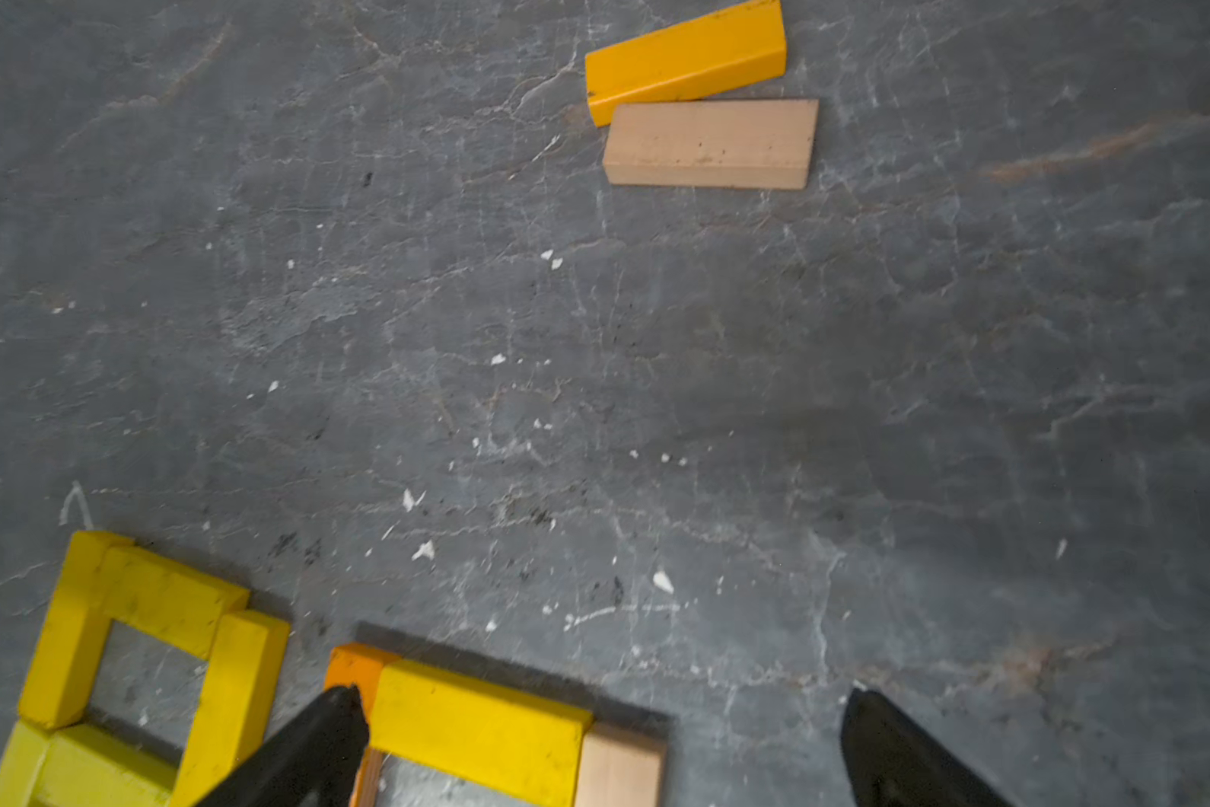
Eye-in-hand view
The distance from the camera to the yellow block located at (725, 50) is 227 millimeters.
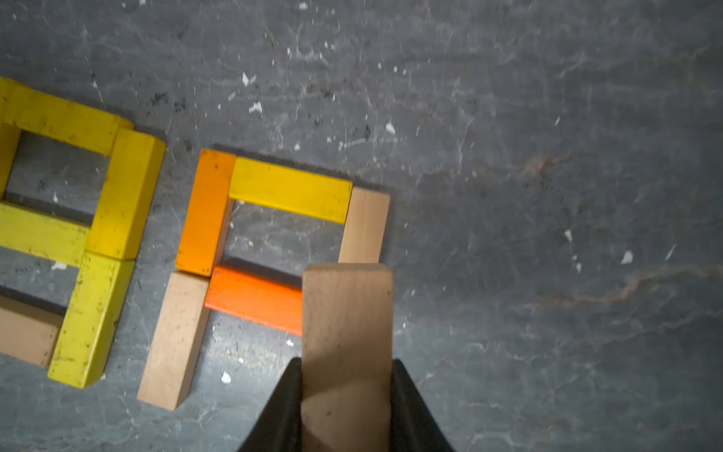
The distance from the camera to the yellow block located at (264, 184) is 191 millimeters.
